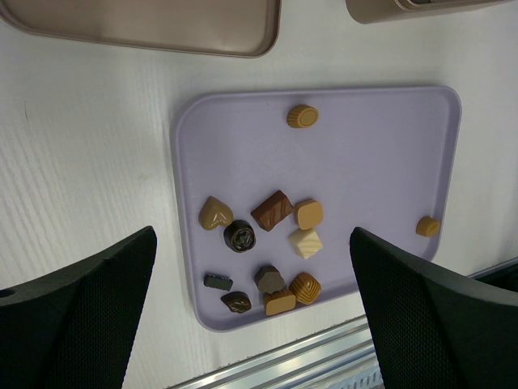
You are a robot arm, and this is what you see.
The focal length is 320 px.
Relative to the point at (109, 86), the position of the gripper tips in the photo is lower.
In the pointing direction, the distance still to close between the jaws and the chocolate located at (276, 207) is 92 mm.
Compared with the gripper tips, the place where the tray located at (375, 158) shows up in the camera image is higher.
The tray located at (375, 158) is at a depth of 327 mm.
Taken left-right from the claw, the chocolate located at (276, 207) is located 19 mm right.
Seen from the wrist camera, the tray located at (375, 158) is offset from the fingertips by 124 mm right.
